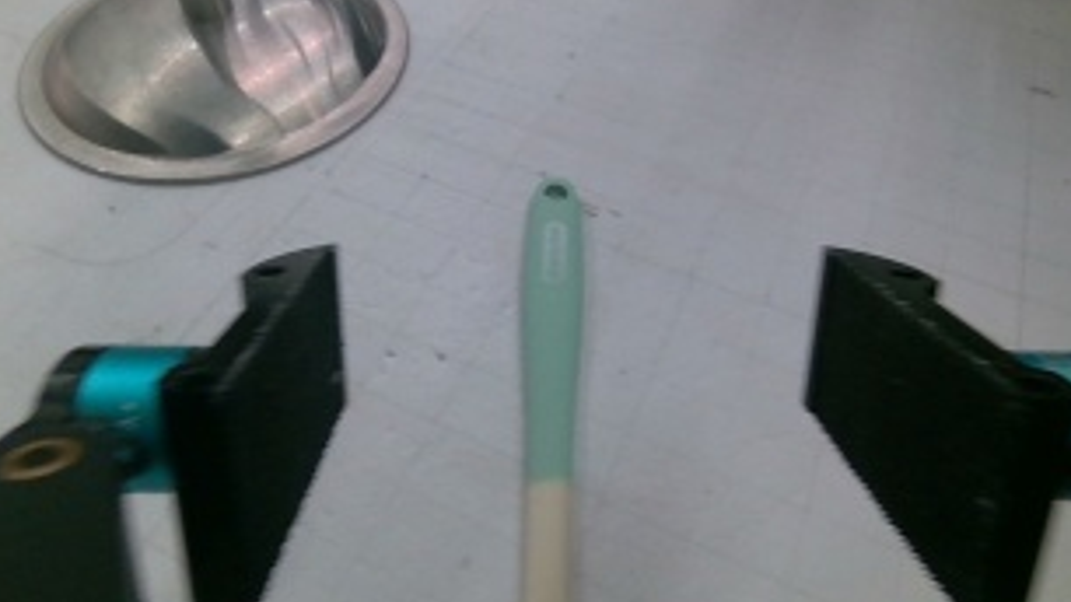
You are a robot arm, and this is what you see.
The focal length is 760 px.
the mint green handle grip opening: 1.7 centimetres
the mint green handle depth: 24.9 centimetres
